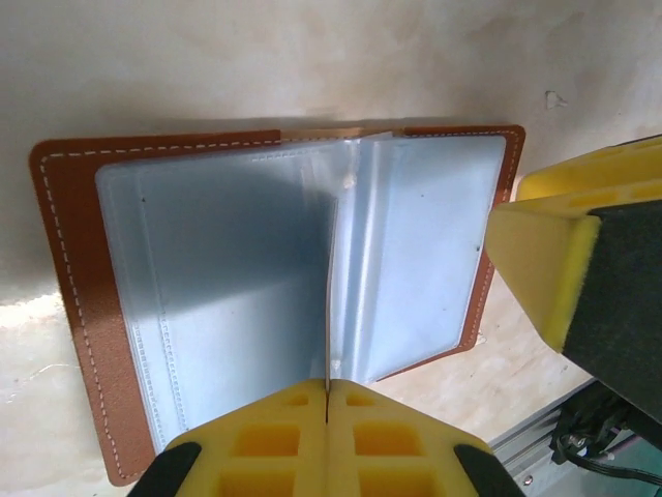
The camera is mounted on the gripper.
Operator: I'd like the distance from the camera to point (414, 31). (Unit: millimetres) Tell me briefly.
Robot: Point (414, 31) appears at a camera distance of 121 millimetres.
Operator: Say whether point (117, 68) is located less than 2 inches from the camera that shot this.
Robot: No
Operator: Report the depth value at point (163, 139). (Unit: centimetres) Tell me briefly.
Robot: From where the picture was taken, point (163, 139) is about 9.8 centimetres away.
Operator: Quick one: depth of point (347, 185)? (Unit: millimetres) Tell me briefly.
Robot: Looking through the camera, point (347, 185) is about 125 millimetres away.
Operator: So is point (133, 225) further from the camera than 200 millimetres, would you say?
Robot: No
